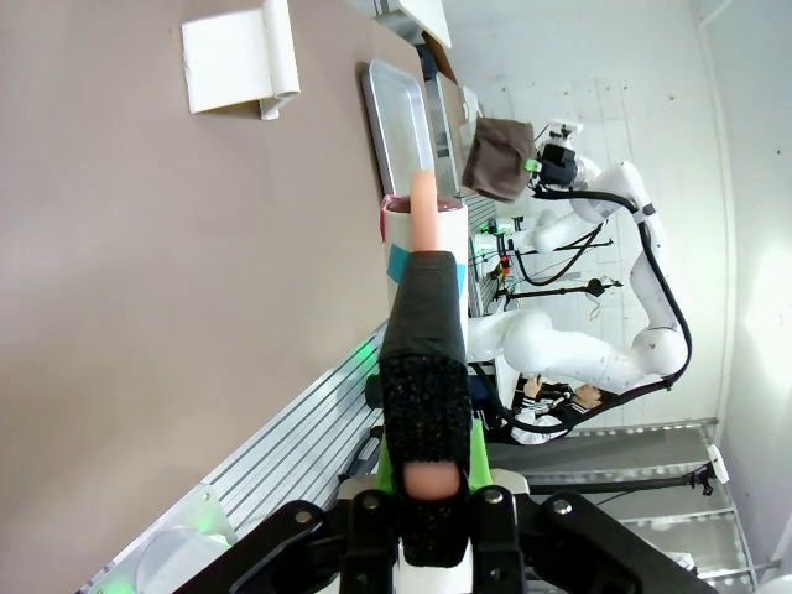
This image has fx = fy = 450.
Quick check: width of the cloth at <500, 157> (cm)?
Answer:
11.0
I need to know which of the stand at <234, 63> and the cloth at <500, 157> is farther from the camera.
Answer:
cloth
How far does the stand at <234, 63> sit from the tray at <404, 118> (cm)?
Answer:
60.6
Give the depth of the tray at <404, 118> relative to the camera. Report lengths in cm.
Answer:
91.9
